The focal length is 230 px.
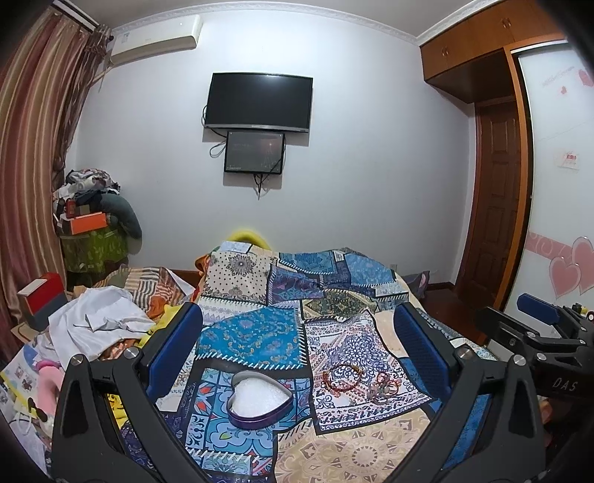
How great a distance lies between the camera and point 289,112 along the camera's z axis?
54.88 inches

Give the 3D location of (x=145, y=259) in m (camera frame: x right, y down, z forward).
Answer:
(-1.241, 0.159, 1.553)

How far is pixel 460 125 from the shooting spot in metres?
1.650

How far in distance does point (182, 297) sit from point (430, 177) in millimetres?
2065

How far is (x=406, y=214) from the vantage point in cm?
178.4

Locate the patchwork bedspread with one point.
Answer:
(345, 446)

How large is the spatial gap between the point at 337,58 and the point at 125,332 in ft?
6.960

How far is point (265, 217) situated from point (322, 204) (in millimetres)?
428

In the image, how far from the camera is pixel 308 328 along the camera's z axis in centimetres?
48.8

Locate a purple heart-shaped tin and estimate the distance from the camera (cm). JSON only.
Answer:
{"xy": [259, 401], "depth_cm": 27.3}

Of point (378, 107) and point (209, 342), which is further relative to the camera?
point (378, 107)

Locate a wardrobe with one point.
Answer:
(550, 186)

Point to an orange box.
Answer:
(87, 223)

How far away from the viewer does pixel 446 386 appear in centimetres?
5.8

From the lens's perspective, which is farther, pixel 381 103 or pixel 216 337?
pixel 381 103

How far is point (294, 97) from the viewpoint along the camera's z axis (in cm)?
136.9

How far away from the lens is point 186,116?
134.7cm

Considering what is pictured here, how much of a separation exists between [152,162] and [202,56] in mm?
927

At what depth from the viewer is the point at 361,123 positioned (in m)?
1.541

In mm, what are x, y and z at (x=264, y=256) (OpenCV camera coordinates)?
(-131, 68, 892)

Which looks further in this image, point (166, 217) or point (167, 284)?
point (166, 217)
